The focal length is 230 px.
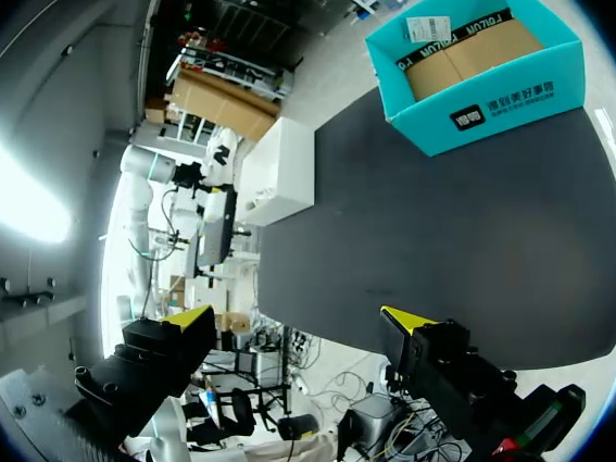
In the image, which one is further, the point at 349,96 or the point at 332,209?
the point at 349,96

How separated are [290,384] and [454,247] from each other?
6.990 ft

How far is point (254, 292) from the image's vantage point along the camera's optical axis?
9.420ft

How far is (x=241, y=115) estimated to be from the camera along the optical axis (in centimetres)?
325.5

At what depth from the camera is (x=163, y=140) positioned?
13.811 feet

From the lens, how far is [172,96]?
2.766 metres

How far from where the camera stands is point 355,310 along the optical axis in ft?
1.727

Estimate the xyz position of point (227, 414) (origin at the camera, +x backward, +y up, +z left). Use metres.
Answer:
(-2.487, -2.779, 1.171)

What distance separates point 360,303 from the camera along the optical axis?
0.519m

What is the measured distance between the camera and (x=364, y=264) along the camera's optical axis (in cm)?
53.2

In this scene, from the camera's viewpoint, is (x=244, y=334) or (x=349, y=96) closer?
(x=349, y=96)

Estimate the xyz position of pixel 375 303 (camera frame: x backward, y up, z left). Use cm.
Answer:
(-48.4, -16.3, -15.2)

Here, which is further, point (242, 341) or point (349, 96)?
point (242, 341)

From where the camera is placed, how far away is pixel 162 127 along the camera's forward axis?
13.742 ft

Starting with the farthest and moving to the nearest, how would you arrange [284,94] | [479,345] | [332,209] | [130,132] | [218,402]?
[130,132] > [284,94] > [218,402] > [332,209] > [479,345]

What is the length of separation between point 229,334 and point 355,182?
2411 millimetres

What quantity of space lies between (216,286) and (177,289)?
0.827 meters

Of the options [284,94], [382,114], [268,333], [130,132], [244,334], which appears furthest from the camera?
[130,132]

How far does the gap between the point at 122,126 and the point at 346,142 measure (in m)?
5.426

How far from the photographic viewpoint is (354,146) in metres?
0.619

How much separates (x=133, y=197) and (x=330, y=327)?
0.720 m

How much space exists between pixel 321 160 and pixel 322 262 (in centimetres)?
33.9

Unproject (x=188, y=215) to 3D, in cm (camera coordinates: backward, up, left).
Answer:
(-368.5, 26.8, 210.9)
